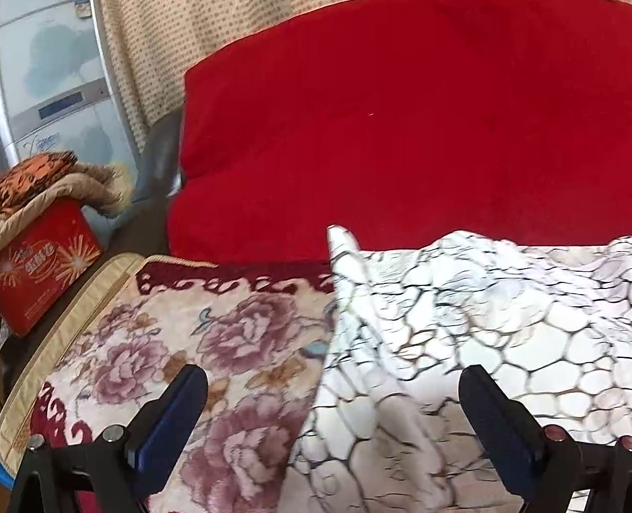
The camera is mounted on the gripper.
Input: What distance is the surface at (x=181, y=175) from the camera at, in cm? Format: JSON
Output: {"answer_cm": 72.3}
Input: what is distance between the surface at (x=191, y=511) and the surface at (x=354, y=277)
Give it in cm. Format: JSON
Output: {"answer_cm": 23.9}
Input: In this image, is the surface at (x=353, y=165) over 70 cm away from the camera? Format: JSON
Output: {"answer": false}
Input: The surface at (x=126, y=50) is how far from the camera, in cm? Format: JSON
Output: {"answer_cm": 84.6}
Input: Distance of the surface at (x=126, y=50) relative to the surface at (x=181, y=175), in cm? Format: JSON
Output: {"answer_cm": 73.3}
